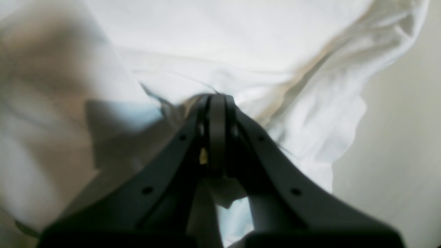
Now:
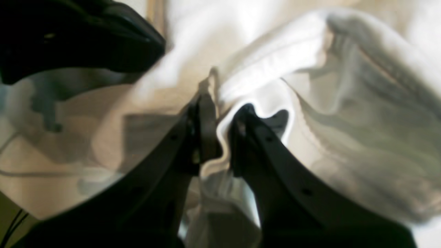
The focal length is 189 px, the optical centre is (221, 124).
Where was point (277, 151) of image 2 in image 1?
on the gripper
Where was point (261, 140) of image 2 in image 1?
on the gripper
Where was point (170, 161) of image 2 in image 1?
on the gripper
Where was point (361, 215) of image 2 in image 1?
on the gripper
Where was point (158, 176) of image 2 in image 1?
on the gripper
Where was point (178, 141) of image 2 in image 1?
on the gripper
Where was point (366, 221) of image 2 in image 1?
on the gripper
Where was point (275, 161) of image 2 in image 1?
on the gripper
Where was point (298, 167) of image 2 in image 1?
on the gripper
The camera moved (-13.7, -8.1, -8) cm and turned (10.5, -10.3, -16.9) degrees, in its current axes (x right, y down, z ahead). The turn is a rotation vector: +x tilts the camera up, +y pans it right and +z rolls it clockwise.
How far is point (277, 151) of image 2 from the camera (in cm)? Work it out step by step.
Match in image 1: it moves with the camera, so can't triangulate
Depth by eye ≈ 7.4 cm
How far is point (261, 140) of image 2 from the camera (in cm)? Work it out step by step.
Match in image 1: it moves with the camera, so can't triangulate
Depth by eye ≈ 7.9 cm
